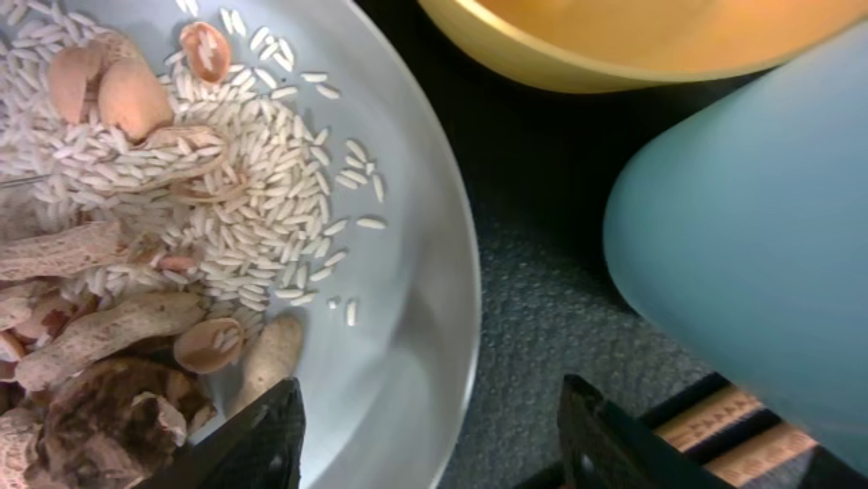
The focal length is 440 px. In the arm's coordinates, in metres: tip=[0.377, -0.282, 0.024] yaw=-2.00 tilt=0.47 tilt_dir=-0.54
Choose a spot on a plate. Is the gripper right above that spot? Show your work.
Plate: at (387, 368)
Spot straight below the gripper: (427, 380)
Gap right in the image ≈ -0.010 m
Gap up in the image ≈ 0.001 m
Image right, in the arm's axes = (cos(yaw), sin(yaw)) = (cos(-2.00), sin(-2.00)) = (-0.416, -0.909)
Image up, in the arm's axes = (-sin(yaw), cos(yaw)) = (0.909, -0.416)
Move = gap right × image right + gap up × image up = -0.010 × (-0.416, -0.909) + 0.001 × (0.909, -0.416) = (0.005, 0.009) m
Goal = tip + move = (0.377, -0.282) + (0.005, 0.009) = (0.382, -0.273) m
Distance to move = √(0.005² + 0.009²) = 0.010 m
Lined up (within 0.02 m)? 0.010 < 0.02, so yes
